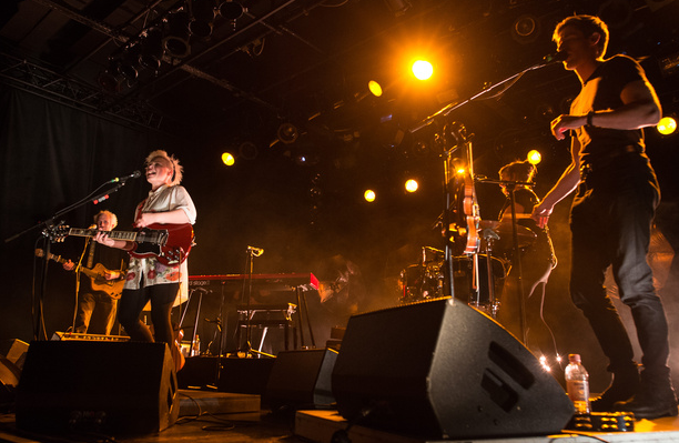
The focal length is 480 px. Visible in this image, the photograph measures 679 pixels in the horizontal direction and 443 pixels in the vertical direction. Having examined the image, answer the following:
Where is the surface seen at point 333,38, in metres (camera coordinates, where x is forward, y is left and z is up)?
(8.14, 0.12, 3.12)

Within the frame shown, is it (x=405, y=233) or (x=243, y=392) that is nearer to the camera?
(x=243, y=392)

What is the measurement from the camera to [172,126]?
10.7 metres

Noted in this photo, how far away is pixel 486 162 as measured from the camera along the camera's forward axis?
917 cm

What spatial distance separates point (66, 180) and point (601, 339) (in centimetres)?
902

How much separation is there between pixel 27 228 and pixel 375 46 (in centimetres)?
677

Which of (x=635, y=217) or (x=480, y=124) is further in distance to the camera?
(x=480, y=124)

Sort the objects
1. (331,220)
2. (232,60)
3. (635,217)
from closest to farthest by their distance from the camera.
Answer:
(635,217)
(232,60)
(331,220)

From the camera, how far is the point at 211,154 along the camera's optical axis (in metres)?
10.9

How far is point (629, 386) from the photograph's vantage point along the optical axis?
8.30 feet

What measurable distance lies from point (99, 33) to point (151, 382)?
7.69 metres

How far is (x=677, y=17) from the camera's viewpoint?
6.59 m

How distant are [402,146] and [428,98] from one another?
58.2 inches

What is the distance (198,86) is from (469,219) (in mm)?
6930

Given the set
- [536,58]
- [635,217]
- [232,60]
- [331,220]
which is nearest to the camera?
[635,217]

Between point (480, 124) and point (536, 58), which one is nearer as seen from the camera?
point (536, 58)

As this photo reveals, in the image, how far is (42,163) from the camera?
8.34 metres

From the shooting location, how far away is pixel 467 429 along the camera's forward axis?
149cm

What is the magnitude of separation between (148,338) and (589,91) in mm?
3401

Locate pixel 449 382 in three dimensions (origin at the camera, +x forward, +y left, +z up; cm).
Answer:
(148, -33, -48)

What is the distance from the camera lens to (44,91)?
27.8 feet

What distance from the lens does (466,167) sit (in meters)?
4.51

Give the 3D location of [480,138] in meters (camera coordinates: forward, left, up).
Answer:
(9.09, -2.57, 1.54)
